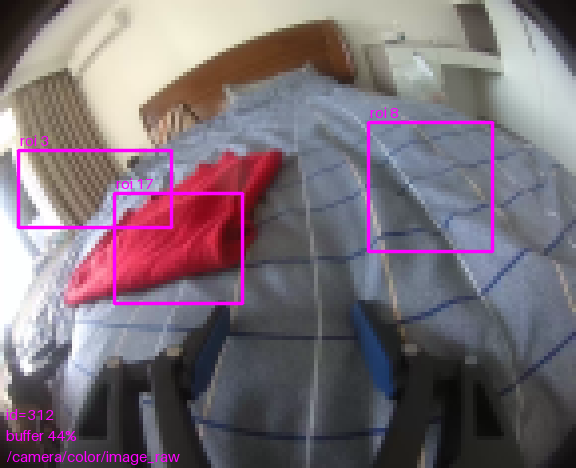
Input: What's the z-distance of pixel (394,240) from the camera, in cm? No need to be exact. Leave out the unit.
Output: 11
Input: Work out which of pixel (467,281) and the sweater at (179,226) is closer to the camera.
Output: pixel (467,281)
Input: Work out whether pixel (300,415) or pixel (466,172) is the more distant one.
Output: pixel (466,172)
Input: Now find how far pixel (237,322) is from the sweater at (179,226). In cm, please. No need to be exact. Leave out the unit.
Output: 11
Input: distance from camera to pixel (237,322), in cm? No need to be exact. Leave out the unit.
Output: 11
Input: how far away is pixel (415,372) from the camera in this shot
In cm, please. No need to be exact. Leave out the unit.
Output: 5
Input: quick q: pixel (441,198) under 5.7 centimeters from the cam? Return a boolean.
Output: false
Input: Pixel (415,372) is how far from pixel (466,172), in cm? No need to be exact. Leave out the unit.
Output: 15
